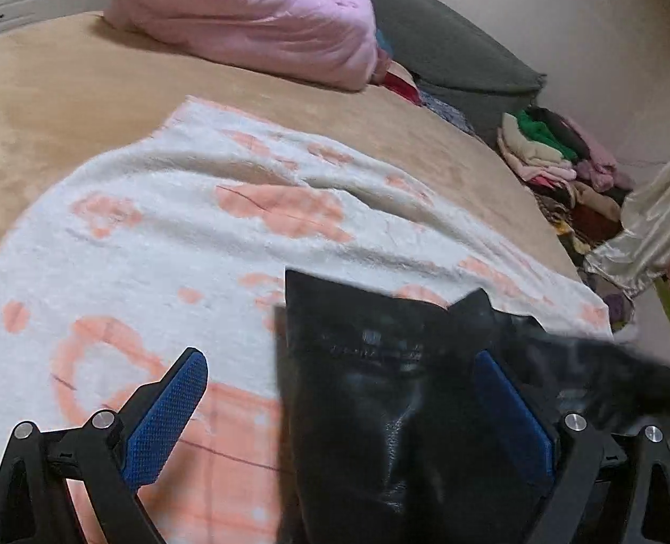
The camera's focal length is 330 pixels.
Q1. What depth would a depth sensor at the camera report for pixel column 542, row 294, in cm? A rough figure will do.
A1. Approximately 53 cm.

Q2. 200 cm — is pixel column 592, row 201 closer than that to the camera?
A2. yes

Q3. How far into the scene is pixel column 154, row 378, counting from the camera, in cm? A rough figure will do.
A3. Roughly 16 cm.

